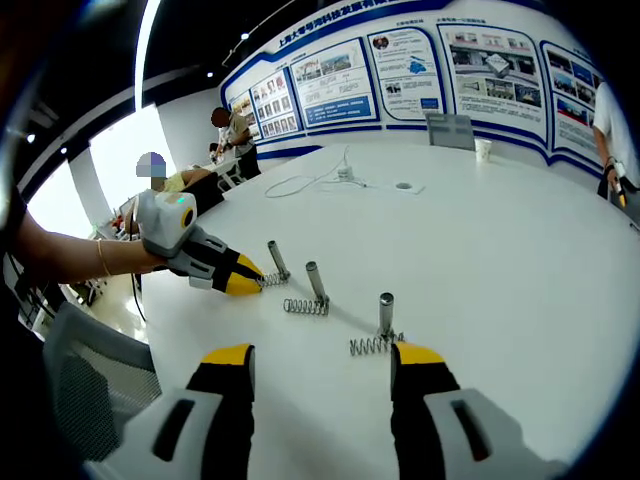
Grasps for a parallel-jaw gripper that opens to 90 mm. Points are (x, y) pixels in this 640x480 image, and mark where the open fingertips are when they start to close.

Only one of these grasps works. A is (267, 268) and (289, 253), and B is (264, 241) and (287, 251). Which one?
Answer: A

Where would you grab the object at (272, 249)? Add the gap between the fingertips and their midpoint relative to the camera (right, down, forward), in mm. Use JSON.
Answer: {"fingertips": [[269, 258], [289, 264]], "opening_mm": 39, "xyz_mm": [-59, 19, 276]}

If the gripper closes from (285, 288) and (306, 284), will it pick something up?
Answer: No

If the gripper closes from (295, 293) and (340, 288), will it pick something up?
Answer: Yes

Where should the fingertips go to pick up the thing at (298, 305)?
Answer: [[293, 289], [341, 287]]

